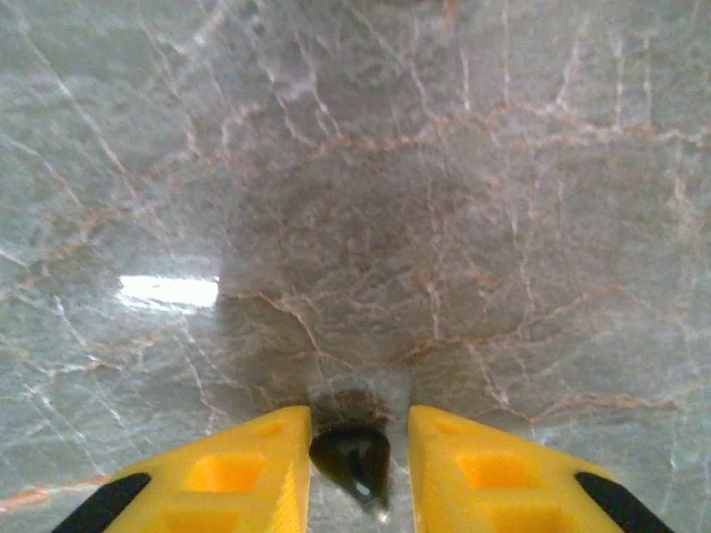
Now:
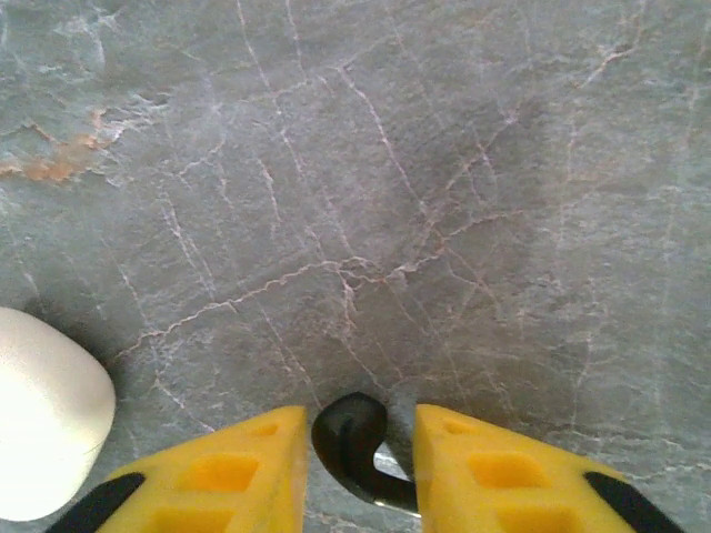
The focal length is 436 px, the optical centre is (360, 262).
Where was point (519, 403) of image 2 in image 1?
moved
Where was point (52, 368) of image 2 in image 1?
out of view
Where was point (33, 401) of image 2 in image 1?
out of view
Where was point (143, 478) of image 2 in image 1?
on the gripper
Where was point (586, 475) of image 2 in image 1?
on the gripper
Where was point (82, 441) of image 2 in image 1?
out of view
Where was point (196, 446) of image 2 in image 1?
on the gripper
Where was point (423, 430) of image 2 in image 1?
on the gripper
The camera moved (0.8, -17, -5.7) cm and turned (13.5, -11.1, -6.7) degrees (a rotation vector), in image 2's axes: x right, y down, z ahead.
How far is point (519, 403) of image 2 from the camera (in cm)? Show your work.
In image 1: it moved, so can't triangulate
Estimated depth ≈ 8.7 cm
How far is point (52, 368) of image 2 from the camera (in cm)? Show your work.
In image 1: out of view, so can't triangulate
Estimated depth ≈ 9.3 cm
